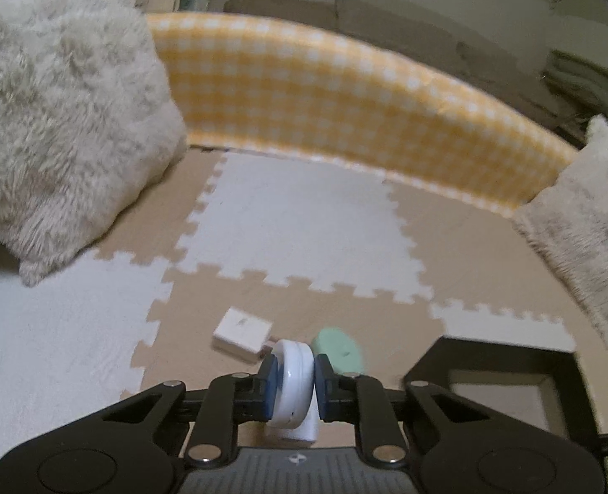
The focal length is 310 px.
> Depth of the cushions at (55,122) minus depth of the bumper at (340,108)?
-25.7 cm
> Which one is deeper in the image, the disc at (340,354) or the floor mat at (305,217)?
the floor mat
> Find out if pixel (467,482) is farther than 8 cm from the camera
no
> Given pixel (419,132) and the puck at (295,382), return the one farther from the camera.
pixel (419,132)
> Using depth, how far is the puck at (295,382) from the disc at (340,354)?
11.8 cm
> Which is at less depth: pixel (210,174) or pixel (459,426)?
pixel (459,426)
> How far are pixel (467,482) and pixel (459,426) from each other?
2.2 cm
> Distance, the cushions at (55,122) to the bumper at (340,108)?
40.1 cm
